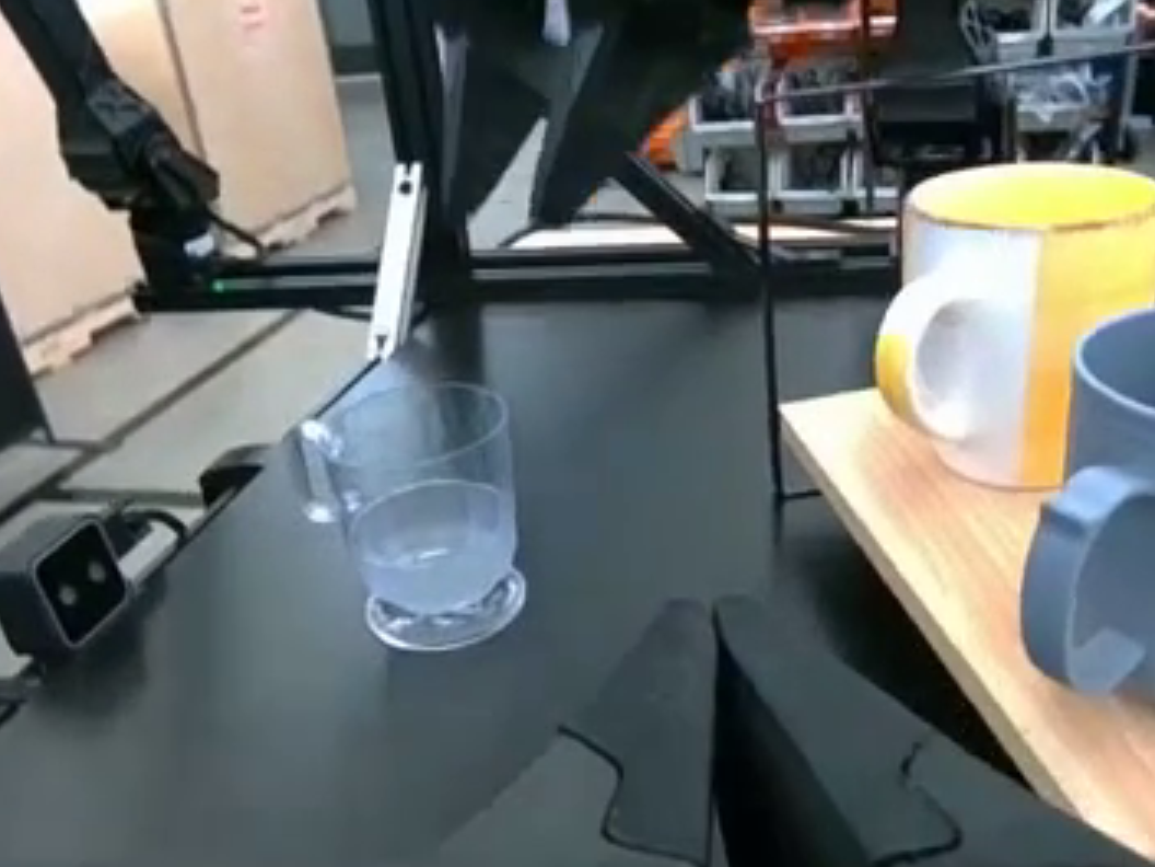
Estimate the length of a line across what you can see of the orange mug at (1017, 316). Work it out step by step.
Physical size ≈ 12.1 cm
Endpoints: (985, 481), (1048, 166)
Size in the image = √((1048 − 985)² + (481 − 166)²) = 321 px
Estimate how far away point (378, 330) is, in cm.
73.0
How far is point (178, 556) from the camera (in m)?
0.506
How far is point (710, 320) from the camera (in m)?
0.704
